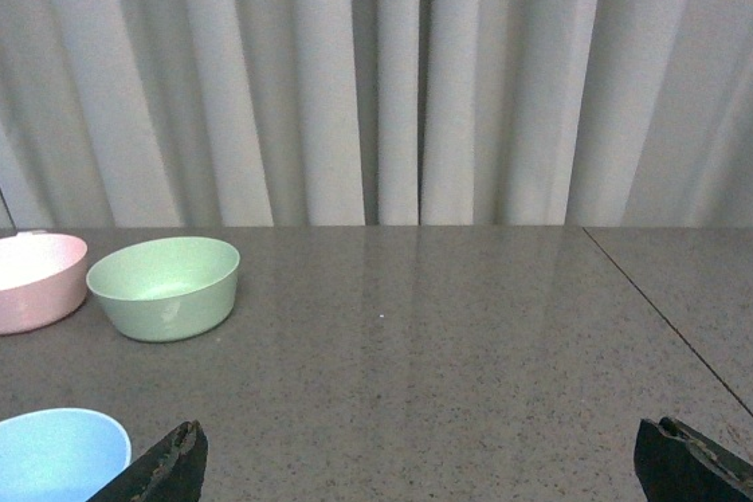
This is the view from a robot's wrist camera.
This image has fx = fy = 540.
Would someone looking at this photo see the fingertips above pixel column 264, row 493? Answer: Yes.
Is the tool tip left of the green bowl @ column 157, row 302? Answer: No
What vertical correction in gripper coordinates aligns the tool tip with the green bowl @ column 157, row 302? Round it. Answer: The gripper should go 11 centimeters down.
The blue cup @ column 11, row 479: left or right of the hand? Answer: Hmm, left.
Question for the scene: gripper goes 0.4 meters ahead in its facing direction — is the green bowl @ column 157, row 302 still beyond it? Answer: No
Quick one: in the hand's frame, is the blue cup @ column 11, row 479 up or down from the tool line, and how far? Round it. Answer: It's 10 centimeters down in the gripper's frame.
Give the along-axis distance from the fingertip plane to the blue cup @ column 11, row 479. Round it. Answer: Close to 8 centimeters.
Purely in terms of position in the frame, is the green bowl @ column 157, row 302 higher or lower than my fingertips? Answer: In the frame, the green bowl @ column 157, row 302 appears higher than the fingertips.
